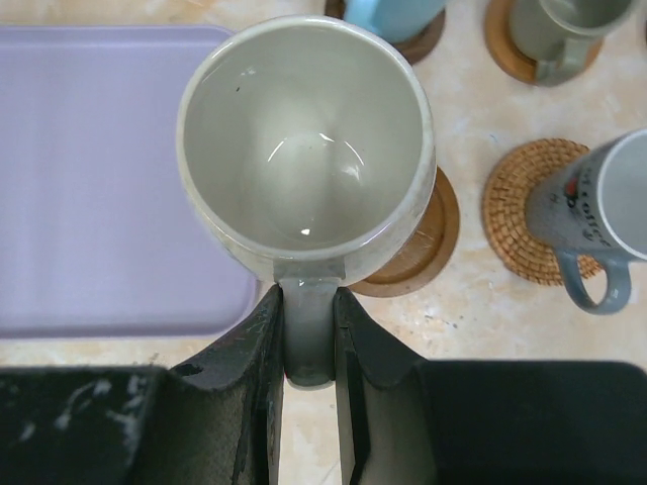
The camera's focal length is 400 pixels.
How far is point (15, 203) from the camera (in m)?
0.281
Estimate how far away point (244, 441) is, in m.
0.066
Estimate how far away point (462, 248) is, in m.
0.286
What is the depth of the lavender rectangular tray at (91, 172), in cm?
29.0
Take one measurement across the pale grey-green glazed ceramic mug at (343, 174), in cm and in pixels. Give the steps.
Physical size ≈ 7.5 cm
Opposite edges: (221, 242), (432, 126)
Apparent size = √((432 - 221)² + (242 - 126)²) = 241 px
